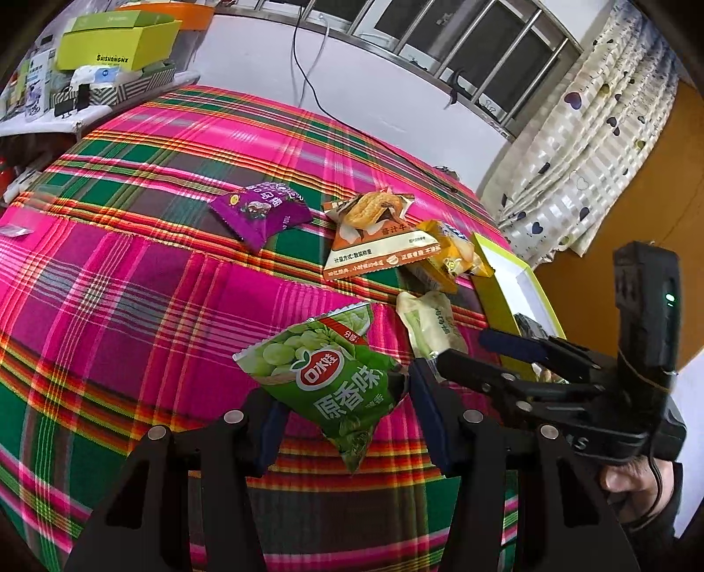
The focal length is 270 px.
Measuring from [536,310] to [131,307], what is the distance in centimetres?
47.6

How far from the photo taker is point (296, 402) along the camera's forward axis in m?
0.088

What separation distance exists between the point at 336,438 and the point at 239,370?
0.220 ft

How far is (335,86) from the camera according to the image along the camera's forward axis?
594 millimetres

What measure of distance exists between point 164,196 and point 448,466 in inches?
10.00

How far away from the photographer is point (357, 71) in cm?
56.2

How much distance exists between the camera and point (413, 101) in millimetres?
629

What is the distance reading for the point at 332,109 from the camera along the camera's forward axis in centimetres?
64.8

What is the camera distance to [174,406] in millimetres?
106

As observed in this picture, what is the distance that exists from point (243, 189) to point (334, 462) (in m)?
0.192

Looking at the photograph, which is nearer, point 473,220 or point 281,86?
point 473,220

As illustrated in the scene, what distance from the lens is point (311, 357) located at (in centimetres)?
9.2

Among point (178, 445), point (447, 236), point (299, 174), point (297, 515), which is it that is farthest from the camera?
point (299, 174)

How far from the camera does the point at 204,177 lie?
0.700 ft

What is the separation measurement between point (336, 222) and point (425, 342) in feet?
0.418

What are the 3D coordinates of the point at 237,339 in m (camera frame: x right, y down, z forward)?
(-0.065, 0.025, 0.145)

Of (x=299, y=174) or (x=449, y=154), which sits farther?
(x=449, y=154)

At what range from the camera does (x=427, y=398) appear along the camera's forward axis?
0.290ft

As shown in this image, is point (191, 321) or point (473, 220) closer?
point (191, 321)

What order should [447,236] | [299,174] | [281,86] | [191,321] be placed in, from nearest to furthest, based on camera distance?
[191,321] → [447,236] → [299,174] → [281,86]

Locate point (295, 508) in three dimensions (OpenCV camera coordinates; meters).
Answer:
(-0.027, 0.105, 0.101)

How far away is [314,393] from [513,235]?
1.039 meters

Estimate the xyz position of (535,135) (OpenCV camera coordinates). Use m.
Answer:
(0.566, -0.489, 0.574)
